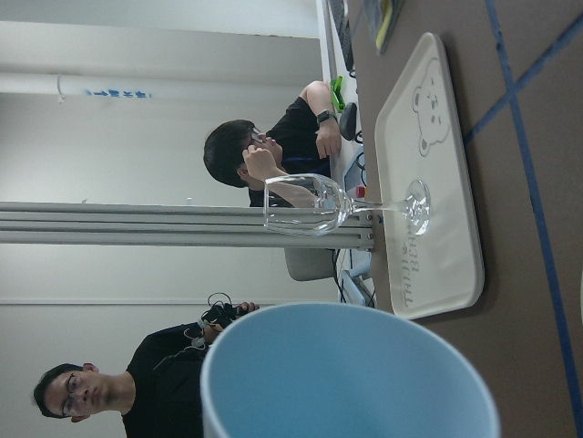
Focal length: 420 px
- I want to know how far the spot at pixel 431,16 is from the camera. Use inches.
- 20.1 in from the camera.
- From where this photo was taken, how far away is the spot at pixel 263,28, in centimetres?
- The spot at pixel 263,28 sits about 224.3 cm away.
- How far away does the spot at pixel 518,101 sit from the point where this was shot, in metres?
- It's about 0.352 m away.
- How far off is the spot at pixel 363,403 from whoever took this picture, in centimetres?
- Around 16.9 cm.
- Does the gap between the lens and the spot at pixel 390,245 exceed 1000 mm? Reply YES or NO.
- NO.
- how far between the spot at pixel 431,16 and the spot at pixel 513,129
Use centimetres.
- About 22.9 cm apart.
